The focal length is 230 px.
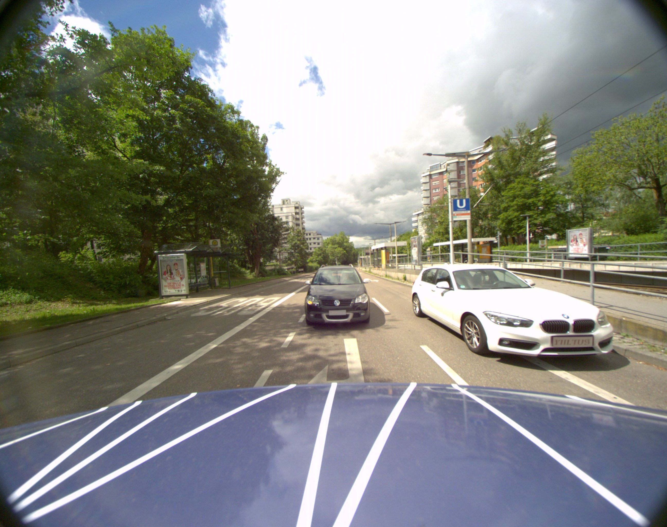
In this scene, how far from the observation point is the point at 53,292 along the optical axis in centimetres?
1098

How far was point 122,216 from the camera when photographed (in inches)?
473

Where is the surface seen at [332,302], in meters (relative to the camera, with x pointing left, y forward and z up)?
(0.05, 5.44, -0.85)

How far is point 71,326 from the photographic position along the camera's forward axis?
668 centimetres

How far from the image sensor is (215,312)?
8970 mm

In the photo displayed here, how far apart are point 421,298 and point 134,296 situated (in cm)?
1518

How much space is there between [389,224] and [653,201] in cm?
3210

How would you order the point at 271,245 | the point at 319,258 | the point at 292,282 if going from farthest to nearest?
the point at 319,258 → the point at 271,245 → the point at 292,282

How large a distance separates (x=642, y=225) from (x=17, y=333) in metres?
51.8

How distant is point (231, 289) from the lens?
1616 cm

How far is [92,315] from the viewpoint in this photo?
8.48 m

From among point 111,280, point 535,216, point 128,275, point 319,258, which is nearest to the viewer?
point 111,280

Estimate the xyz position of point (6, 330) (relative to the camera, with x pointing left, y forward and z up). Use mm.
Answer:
(9474, 6757, -1859)

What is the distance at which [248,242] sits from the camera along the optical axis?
3056 cm

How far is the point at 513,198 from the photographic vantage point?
135 ft

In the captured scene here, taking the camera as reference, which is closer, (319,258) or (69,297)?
(69,297)

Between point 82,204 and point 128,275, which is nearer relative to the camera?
point 82,204

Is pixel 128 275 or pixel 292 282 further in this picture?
pixel 292 282

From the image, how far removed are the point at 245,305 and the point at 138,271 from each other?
12455 millimetres

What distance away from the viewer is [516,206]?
40.0 metres

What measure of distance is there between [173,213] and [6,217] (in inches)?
373

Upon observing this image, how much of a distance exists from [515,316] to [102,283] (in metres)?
18.1

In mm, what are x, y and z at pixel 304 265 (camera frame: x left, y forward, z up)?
(6559, 51203, 190)
